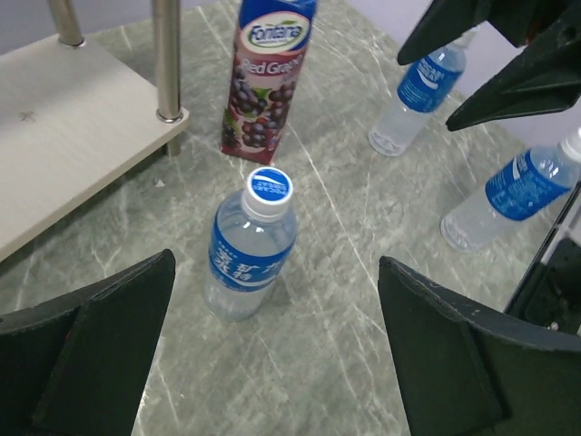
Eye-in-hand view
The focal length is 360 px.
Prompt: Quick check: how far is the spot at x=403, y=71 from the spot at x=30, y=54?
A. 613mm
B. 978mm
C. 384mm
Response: A.

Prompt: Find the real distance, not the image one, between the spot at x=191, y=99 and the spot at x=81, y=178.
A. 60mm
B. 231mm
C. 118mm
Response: B.

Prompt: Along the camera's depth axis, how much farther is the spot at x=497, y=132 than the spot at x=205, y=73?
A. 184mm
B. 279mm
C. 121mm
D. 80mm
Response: C.

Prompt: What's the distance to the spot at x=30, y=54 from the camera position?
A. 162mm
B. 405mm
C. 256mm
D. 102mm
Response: B.

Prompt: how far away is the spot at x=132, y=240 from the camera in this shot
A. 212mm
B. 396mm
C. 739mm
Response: B.

